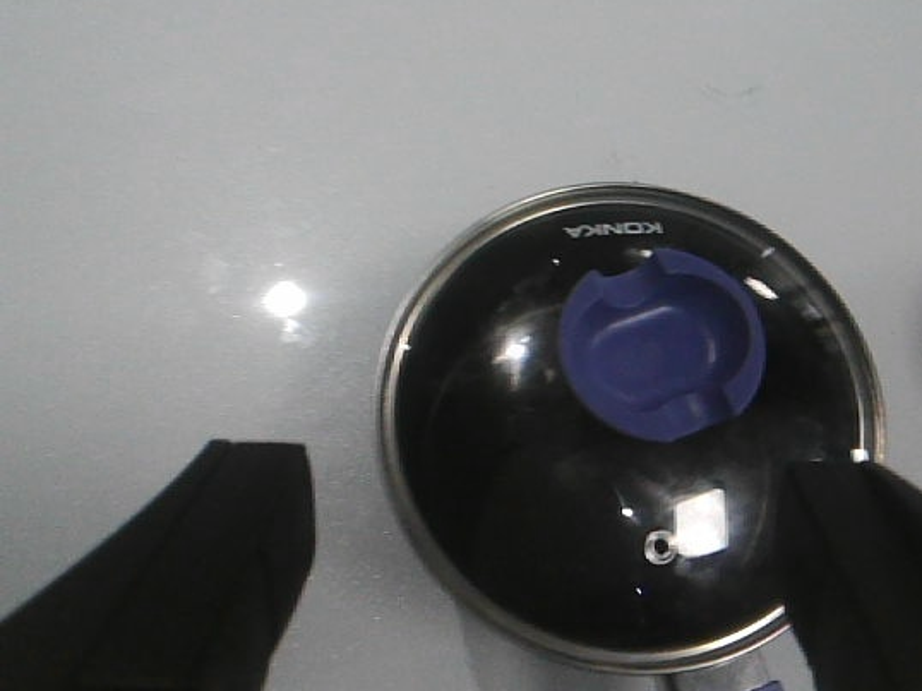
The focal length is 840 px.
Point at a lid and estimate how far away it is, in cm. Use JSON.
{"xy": [610, 546], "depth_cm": 26.0}
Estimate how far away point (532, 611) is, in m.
0.257
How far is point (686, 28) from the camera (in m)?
0.475
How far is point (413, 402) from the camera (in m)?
0.283
